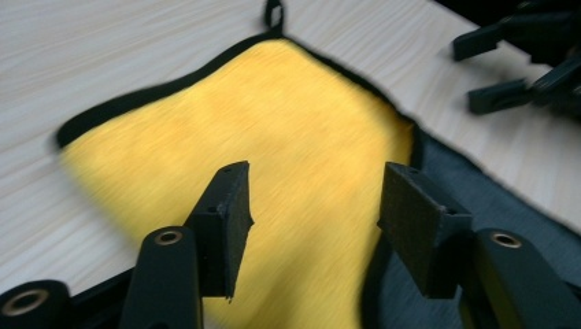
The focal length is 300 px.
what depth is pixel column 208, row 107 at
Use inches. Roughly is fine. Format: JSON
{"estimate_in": 8}
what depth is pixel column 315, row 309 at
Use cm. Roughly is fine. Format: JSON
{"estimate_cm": 14}
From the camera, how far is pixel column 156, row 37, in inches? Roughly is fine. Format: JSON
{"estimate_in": 9}
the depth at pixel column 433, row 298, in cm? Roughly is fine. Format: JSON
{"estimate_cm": 8}
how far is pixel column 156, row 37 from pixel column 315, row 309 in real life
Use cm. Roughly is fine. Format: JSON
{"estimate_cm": 22}
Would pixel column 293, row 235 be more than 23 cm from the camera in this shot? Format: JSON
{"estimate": false}
